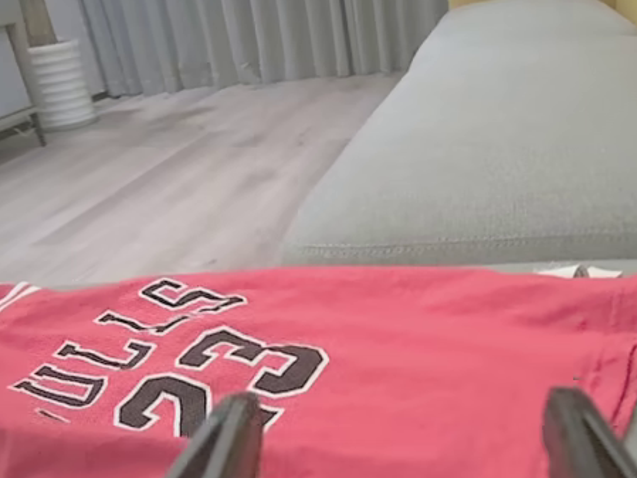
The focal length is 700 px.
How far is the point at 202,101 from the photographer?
376.3cm

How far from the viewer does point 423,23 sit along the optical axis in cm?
373.8

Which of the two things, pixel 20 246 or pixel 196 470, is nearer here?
pixel 196 470

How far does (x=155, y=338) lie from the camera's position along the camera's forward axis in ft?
1.282

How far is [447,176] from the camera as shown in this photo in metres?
0.715

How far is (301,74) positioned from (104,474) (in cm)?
385.5

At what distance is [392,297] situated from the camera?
40.9 centimetres

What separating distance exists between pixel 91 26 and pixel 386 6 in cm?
165.7

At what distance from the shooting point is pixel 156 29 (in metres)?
4.139

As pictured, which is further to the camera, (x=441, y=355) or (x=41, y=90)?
(x=41, y=90)

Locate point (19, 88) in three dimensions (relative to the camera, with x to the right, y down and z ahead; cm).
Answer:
(-120.9, -59.6, 310.6)

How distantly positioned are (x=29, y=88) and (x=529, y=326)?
3.193 m

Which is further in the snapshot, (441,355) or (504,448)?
(441,355)

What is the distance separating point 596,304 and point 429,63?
4.015ft

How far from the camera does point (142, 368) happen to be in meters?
0.371

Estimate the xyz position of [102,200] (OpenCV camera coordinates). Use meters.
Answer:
(-0.650, -0.107, 2.249)

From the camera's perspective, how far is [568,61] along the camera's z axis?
1.190 metres

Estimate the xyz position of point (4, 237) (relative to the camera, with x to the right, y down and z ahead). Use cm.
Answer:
(-86.4, 0.4, 205.2)

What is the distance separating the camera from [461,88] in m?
1.097

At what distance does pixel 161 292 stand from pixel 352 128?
2321 millimetres

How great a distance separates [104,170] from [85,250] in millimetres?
824

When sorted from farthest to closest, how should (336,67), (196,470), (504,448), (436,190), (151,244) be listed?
(336,67) → (151,244) → (436,190) → (504,448) → (196,470)

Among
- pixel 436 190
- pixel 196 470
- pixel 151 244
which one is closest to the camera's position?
pixel 196 470
